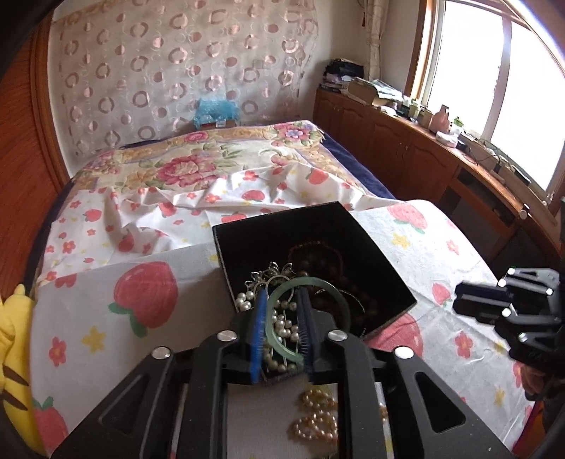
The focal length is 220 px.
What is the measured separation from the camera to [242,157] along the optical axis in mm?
940

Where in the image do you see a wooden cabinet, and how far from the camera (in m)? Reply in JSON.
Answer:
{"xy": [406, 151], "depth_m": 1.160}

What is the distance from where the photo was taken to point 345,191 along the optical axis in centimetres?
66.5

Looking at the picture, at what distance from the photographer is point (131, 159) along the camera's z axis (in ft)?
2.844

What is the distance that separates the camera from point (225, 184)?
2.470 ft

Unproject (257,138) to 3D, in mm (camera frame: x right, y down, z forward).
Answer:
(-132, -553, 1091)

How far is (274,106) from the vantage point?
5.602 ft

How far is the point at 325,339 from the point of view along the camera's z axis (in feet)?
0.256

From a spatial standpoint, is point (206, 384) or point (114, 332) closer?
point (206, 384)

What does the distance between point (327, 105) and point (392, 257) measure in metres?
1.947

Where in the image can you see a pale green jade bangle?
[283,347]

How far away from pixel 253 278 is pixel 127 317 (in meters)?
0.133

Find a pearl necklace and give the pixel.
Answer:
[314,417]

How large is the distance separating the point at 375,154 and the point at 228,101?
4.198ft

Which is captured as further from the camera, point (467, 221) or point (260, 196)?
point (467, 221)

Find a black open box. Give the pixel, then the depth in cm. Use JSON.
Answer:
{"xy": [352, 252], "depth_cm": 20.4}

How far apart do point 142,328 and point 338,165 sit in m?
1.008

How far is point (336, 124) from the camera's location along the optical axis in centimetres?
168.4

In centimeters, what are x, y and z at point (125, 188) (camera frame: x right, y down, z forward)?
(-65.3, -21.5, 71.5)

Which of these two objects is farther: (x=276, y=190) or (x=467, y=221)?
(x=467, y=221)

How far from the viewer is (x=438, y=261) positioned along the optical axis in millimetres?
249

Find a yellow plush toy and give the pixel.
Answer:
(10, 353)
